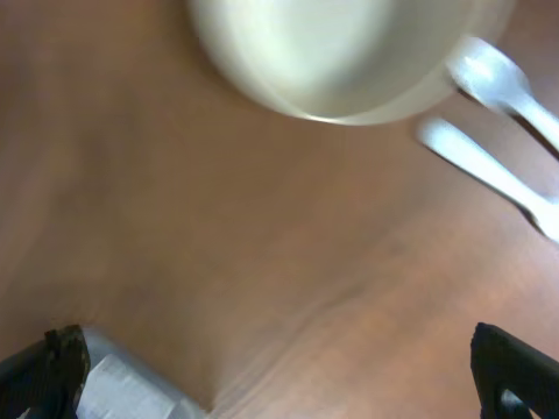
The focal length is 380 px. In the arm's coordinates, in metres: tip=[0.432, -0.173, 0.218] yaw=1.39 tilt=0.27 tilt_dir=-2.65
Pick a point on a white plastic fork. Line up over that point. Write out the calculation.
White plastic fork: at (557, 219)
Where the gripper would land: (317, 191)
Gap right in the picture ≈ 0.182 m
Gap up in the picture ≈ -0.015 m
Picture right, in the arm's axes = (cos(yaw), sin(yaw)) = (cos(1.39), sin(1.39)) = (0.180, 0.984)
Picture up, in the arm's axes = (-sin(yaw), cos(yaw)) = (-0.984, 0.180)
Move = gap right × picture right + gap up × picture up = 0.182 × (0.180, 0.984) + (-0.015) × (-0.984, 0.180) = (0.048, 0.176) m
Target = tip + move = (0.432, -0.173) + (0.048, 0.176) = (0.480, 0.003) m
Distance to move = √(0.048² + 0.176²) = 0.182 m
Lined up before the move (within 0.02 m)? 0.182 ≥ 0.02, so no
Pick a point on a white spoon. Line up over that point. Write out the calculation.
White spoon: at (487, 75)
Where the gripper would land: (317, 191)
Gap right in the picture ≈ 0.117 m
Gap up in the picture ≈ 0.089 m
Picture right, in the arm's axes = (cos(yaw), sin(yaw)) = (cos(1.39), sin(1.39)) = (0.180, 0.984)
Picture up, in the arm's axes = (-sin(yaw), cos(yaw)) = (-0.984, 0.180)
Move = gap right × picture right + gap up × picture up = 0.117 × (0.180, 0.984) + 0.089 × (-0.984, 0.180) = (-0.067, 0.131) m
Target = tip + move = (0.432, -0.173) + (-0.067, 0.131) = (0.365, -0.042) m
Distance to move = √((-0.067)² + 0.131²) = 0.147 m
Lined up before the move (within 0.02 m)? 0.147 ≥ 0.02, so no
